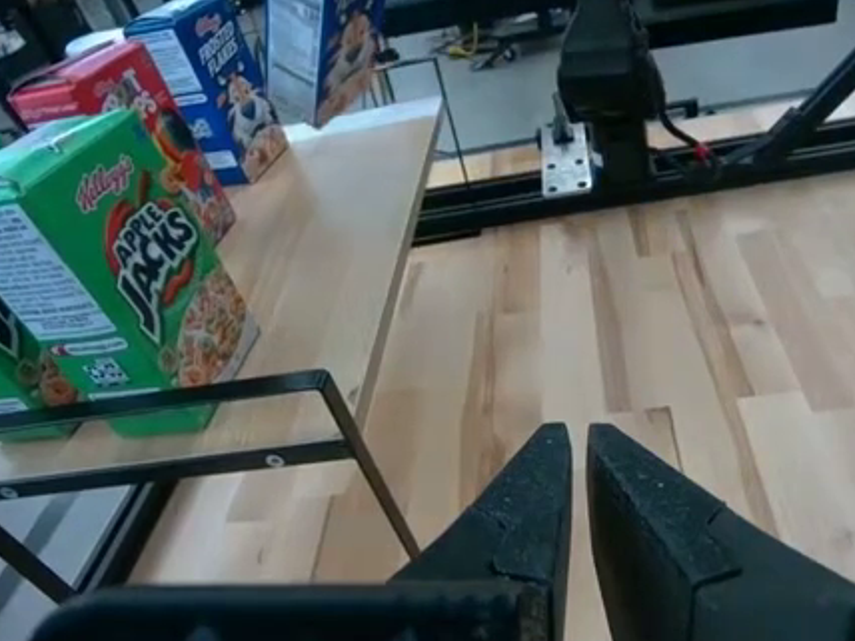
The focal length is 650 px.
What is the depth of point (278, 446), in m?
0.269
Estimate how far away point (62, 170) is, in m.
0.226
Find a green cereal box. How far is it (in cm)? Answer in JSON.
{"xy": [58, 212], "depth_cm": 22.3}
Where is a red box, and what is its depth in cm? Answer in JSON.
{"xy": [106, 80], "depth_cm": 34.7}
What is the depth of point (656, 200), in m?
0.645
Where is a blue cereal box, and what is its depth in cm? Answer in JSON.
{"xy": [324, 4], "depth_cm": 38.9}
